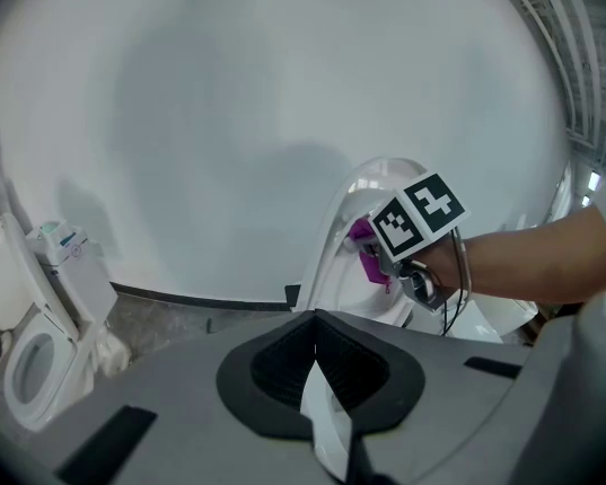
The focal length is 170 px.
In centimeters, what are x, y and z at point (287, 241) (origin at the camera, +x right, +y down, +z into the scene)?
(-7.4, -0.2, 79.9)

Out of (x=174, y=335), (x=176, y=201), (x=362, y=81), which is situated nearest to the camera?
(x=362, y=81)

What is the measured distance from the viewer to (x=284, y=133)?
1.755ft

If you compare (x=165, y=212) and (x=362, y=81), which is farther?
(x=165, y=212)

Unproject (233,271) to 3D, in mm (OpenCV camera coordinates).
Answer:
(-364, 154, 864)

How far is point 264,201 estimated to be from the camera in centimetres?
67.3

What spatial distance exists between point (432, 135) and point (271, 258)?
975 millimetres

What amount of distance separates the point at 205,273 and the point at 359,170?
2.900ft

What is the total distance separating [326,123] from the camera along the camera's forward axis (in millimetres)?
528

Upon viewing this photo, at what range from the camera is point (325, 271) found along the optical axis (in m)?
0.389

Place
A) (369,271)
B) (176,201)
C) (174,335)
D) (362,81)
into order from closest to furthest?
(369,271) < (362,81) < (176,201) < (174,335)

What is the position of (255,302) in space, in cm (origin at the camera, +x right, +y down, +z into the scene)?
(-29.3, 37.6, 102.8)

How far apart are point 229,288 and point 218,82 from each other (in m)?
0.961

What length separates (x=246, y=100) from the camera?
45.3 cm

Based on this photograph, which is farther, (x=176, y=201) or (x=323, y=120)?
(x=176, y=201)

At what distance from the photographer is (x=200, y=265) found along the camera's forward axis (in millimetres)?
820

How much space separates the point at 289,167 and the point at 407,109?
0.553 m

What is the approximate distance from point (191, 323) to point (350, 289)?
96.9cm

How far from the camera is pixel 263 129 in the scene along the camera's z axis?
20.37 inches

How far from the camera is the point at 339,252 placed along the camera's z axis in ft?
1.251

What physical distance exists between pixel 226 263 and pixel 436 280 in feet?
2.802

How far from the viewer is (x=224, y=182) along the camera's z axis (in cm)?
60.6

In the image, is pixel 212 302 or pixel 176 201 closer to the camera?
pixel 176 201
